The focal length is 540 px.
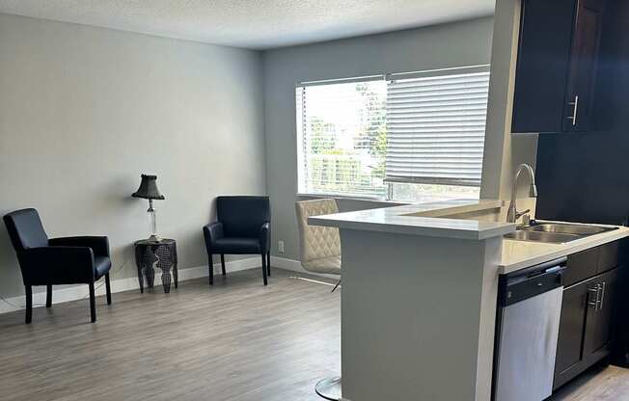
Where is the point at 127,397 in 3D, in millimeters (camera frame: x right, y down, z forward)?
(-1043, 1103, 2992)

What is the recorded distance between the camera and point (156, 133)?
17.5 ft

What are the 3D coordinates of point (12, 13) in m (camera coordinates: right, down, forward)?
(-2.45, -1.51, 4.34)

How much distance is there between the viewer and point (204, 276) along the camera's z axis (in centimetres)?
581

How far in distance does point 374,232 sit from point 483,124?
7.81 feet

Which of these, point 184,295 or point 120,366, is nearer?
point 120,366

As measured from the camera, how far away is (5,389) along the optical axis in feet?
10.1

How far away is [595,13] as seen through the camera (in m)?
3.36

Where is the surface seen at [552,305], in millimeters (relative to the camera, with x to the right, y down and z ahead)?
(1174, 517, 2643)

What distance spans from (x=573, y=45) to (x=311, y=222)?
2002mm

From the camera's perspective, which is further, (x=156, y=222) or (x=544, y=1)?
(x=156, y=222)

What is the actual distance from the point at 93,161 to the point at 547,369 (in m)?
4.08

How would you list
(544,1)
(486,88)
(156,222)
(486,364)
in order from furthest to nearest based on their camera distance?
(156,222)
(486,88)
(544,1)
(486,364)

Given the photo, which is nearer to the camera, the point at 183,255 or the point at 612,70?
the point at 612,70

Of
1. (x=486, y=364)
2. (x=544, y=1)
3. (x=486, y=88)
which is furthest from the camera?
(x=486, y=88)

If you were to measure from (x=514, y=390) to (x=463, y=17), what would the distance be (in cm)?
310

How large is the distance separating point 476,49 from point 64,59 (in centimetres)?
354

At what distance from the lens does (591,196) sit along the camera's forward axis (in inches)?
143

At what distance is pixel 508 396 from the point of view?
246 centimetres

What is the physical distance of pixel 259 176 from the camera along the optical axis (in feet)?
20.6

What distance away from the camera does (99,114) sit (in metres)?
4.93

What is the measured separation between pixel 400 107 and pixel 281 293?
6.90 ft

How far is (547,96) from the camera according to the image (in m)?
3.34
